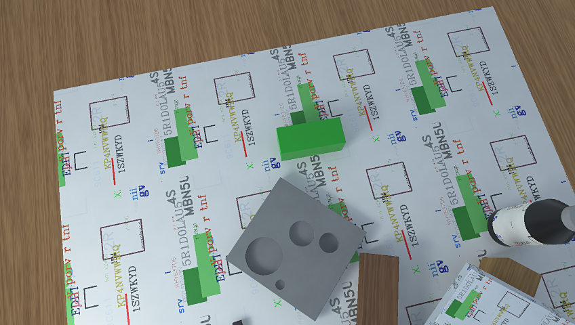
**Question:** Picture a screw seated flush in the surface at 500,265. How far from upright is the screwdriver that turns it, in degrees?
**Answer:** 90 degrees.

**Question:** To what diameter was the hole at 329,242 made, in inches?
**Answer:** 1.2 inches.

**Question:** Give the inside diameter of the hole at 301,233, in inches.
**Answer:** 1.5 inches.

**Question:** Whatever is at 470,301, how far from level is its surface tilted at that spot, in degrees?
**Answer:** 26 degrees.

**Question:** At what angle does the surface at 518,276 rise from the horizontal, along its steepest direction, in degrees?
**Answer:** 0 degrees.

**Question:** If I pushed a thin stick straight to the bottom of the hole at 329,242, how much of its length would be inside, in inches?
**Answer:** 0.6 inches.

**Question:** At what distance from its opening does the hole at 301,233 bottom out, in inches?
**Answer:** 0.4 inches.

